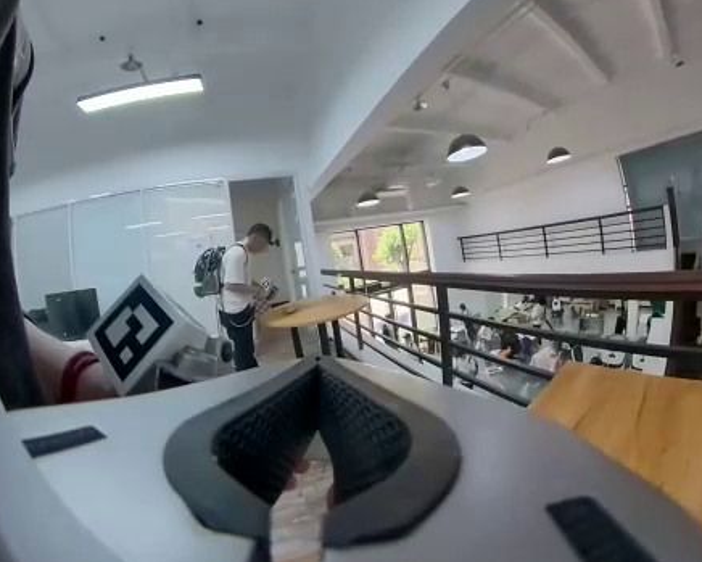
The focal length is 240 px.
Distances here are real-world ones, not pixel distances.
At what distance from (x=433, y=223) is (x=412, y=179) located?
1666 mm

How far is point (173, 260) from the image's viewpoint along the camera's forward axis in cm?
243.1

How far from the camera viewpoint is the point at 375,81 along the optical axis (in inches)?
49.14

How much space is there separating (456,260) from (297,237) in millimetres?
5902

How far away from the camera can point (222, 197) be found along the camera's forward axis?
2.57 m

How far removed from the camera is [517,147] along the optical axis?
4.91 m

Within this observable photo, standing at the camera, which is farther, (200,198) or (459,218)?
(459,218)

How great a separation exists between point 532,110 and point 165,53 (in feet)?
21.27

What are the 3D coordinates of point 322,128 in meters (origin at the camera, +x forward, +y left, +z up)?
(2.267, 0.276, 1.631)

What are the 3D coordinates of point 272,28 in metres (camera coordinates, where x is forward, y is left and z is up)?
(1.582, 0.731, 2.537)

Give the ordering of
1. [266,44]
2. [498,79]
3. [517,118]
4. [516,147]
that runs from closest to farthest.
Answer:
[266,44]
[498,79]
[517,118]
[516,147]

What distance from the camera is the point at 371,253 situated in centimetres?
682.2

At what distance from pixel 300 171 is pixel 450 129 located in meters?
3.79

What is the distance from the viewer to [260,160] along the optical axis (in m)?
2.68

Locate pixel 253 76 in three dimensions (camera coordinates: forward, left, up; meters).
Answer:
(2.172, 1.148, 2.473)

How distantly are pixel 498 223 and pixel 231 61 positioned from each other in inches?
280.41

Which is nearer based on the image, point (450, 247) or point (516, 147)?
point (516, 147)

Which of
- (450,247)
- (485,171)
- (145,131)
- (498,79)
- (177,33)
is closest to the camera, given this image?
(177,33)

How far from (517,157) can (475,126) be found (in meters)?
1.55

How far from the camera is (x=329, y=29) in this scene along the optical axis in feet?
5.16

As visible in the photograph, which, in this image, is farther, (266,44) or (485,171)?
(485,171)

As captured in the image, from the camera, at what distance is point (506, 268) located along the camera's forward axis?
636.3cm

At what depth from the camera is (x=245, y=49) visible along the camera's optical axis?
1746 millimetres
